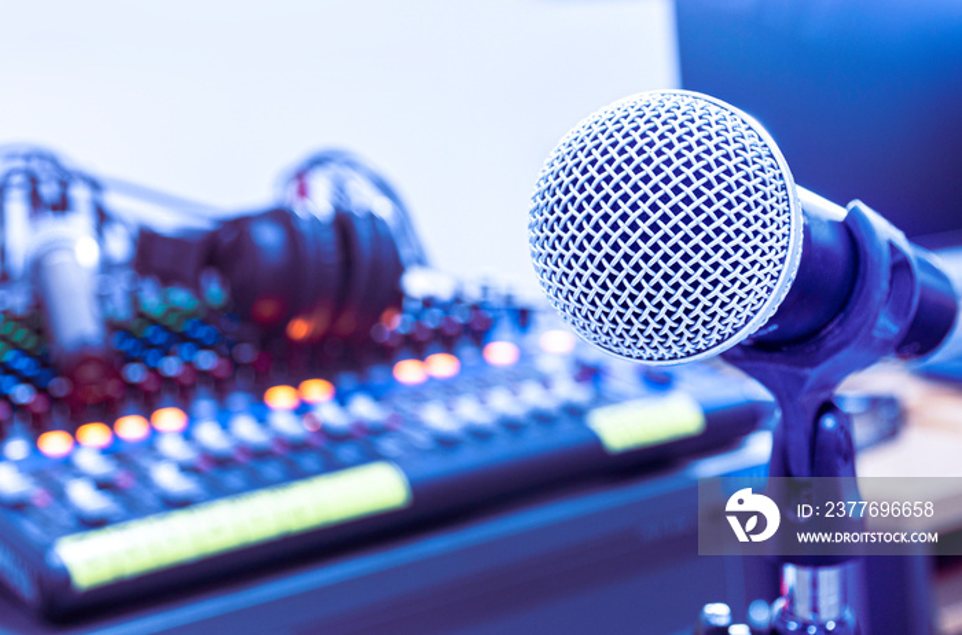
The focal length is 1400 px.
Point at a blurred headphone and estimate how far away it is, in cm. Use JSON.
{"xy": [303, 253], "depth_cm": 78.8}
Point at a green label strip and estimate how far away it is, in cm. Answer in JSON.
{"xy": [230, 522], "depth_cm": 66.9}
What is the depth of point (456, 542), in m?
0.718
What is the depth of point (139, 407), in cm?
77.1
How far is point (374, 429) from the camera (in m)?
0.763
